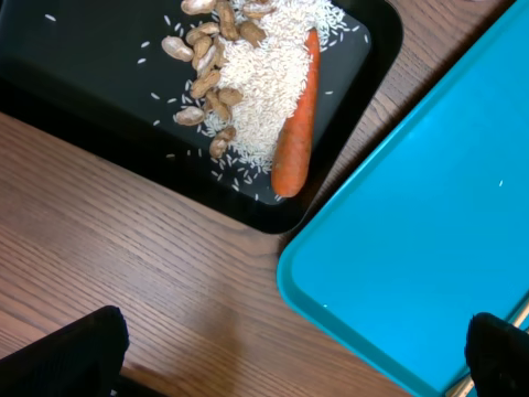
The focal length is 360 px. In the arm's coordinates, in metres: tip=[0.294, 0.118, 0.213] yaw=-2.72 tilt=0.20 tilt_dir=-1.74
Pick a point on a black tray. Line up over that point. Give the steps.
Black tray: pixel (67, 58)
Going straight down, the gripper lands at: (268, 168)
Gap right in the image ≈ -0.147 m
Gap up in the image ≈ 0.081 m
Image right, in the arm's axes = (cos(yaw), sin(yaw)) = (cos(-2.72), sin(-2.72)) = (-0.912, -0.409)
Image up, in the arm's axes = (-sin(yaw), cos(yaw)) = (0.409, -0.912)
Move = gap right × image right + gap up × image up = -0.147 × (-0.912, -0.409) + 0.081 × (0.409, -0.912) = (0.167, -0.014) m
Goal = tip + move = (0.294, 0.118) + (0.167, -0.014) = (0.461, 0.104) m
Length of the move = √(0.167² + (-0.014)²) = 0.168 m
Lined up already (within 0.02 m)? 0.168 ≥ 0.02, so no
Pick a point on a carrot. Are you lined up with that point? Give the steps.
Carrot: pixel (292, 154)
Going straight down, the gripper lands at: (268, 168)
Gap right in the image ≈ 0.019 m
Gap up in the image ≈ 0.012 m
Image right, in the arm's axes = (cos(yaw), sin(yaw)) = (cos(-2.72), sin(-2.72)) = (-0.912, -0.409)
Image up, in the arm's axes = (-sin(yaw), cos(yaw)) = (0.409, -0.912)
Move = gap right × image right + gap up × image up = 0.019 × (-0.912, -0.409) + 0.012 × (0.409, -0.912) = (-0.012, -0.019) m
Goal = tip + move = (0.294, 0.118) + (-0.012, -0.019) = (0.282, 0.099) m
Length of the move = √((-0.012)² + (-0.019)²) = 0.022 m
Lined up (within 0.02 m)? 0.022 ≥ 0.02, so no
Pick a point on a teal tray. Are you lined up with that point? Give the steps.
Teal tray: pixel (508, 170)
Going straight down, the gripper lands at: (268, 168)
Gap right in the image ≈ 0.219 m
Gap up in the image ≈ -0.006 m
Image right, in the arm's axes = (cos(yaw), sin(yaw)) = (cos(-2.72), sin(-2.72)) = (-0.912, -0.409)
Image up, in the arm's axes = (-sin(yaw), cos(yaw)) = (0.409, -0.912)
Move = gap right × image right + gap up × image up = 0.219 × (-0.912, -0.409) + (-0.006) × (0.409, -0.912) = (-0.202, -0.084) m
Goal = tip + move = (0.294, 0.118) + (-0.202, -0.084) = (0.092, 0.034) m
Length of the move = √((-0.202)² + (-0.084)²) = 0.219 m
Lined up (within 0.02 m)? 0.219 ≥ 0.02, so no
